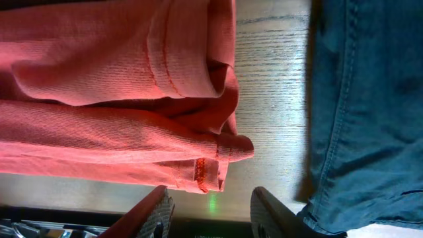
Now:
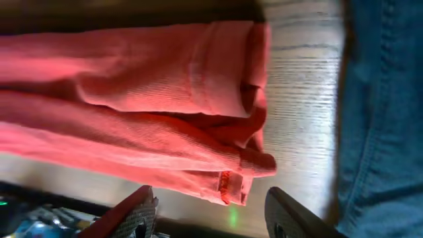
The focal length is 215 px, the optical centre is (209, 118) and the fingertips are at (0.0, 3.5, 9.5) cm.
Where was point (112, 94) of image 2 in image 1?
[60, 84]
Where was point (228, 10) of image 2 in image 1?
out of view
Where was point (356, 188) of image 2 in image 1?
[328, 161]
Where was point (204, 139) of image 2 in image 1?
[176, 130]
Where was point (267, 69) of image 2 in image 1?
[234, 45]
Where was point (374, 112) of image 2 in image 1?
[342, 82]
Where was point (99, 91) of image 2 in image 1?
[44, 83]
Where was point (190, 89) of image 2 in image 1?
[150, 70]
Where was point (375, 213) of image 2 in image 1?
[346, 182]
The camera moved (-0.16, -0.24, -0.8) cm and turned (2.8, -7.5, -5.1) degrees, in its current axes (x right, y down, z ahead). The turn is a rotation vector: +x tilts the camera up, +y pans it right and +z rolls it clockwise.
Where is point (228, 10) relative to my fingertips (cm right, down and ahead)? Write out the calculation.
Match in image 1: out of view, so can't triangulate
Depth by eye ≈ 8.8 cm
Right of the camera = (x - centre x) * depth / focal length = (228 - 209) * 8.8 / 215 = 0.8 cm
Down from the camera = (y - centre y) * depth / focal length = (10 - 118) * 8.8 / 215 = -4.4 cm
Offset = (right, down, depth) - fingertips = (0.8, -4.4, 8.8) - (0.0, 3.5, 9.5) = (0.8, -7.9, -0.7) cm
Between the fingers? no
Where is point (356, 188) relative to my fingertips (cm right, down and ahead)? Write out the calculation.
Match in image 1: (328, 161)
Lens distortion: small
Corrected for the turn = (328, 161) rotated by (-2.8, 7.5, 5.1) degrees = (364, 189)
Parallax in x = 364 - 356 = 8 px, too small to triangulate
Depth by eye ≈ 11.6 cm
Right of the camera = (x - centre x) * depth / focal length = (356 - 209) * 11.6 / 215 = 7.9 cm
Down from the camera = (y - centre y) * depth / focal length = (188 - 118) * 11.6 / 215 = 3.8 cm
Offset = (right, down, depth) - fingertips = (7.9, 3.8, 11.6) - (0.0, 3.5, 9.5) = (7.9, 0.3, 2.1) cm
Between the fingers? no
